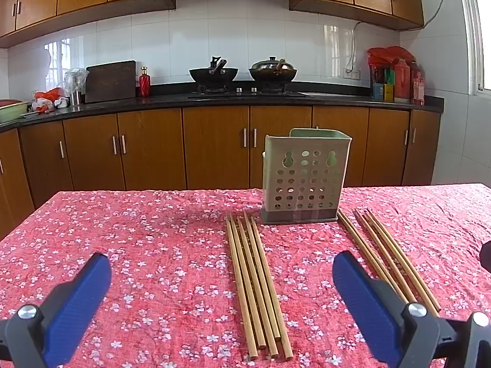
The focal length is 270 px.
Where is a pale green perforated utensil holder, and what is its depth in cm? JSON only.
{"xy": [305, 176], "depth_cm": 40.1}
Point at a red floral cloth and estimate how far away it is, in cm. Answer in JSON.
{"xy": [159, 245], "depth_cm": 37.8}
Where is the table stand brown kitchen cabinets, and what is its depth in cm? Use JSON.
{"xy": [216, 146], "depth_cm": 155.7}
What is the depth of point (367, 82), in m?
2.023
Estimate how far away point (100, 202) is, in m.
0.512
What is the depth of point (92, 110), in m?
1.437
